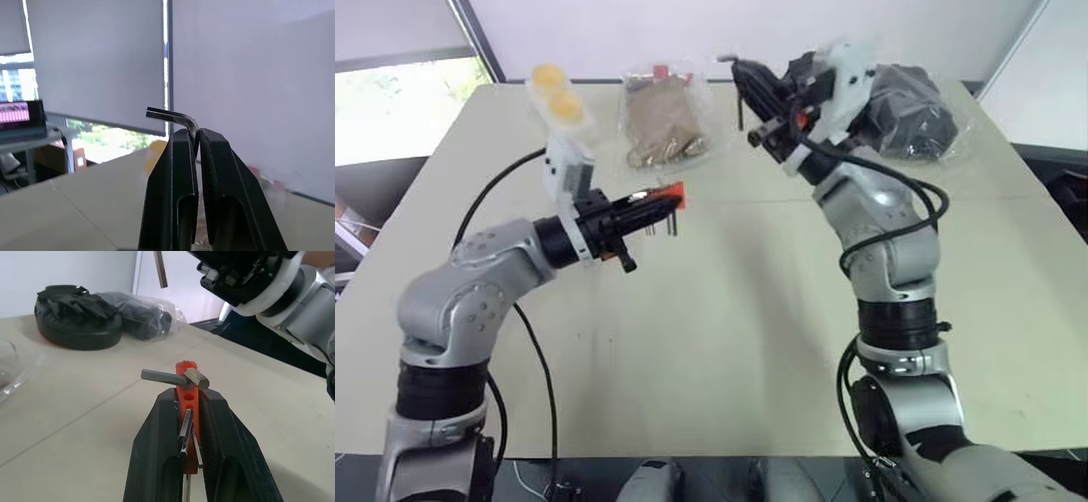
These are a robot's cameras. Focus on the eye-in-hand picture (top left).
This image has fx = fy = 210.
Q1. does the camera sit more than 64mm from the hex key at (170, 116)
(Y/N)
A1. Y

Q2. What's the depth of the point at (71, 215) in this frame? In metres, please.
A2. The depth is 0.467m.

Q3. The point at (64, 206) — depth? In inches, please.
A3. 19.7in or so.

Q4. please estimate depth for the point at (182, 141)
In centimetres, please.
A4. Maybe 8.1cm.

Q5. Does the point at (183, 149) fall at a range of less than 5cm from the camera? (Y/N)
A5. N

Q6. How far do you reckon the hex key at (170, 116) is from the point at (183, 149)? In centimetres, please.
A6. Just about 2.9cm.

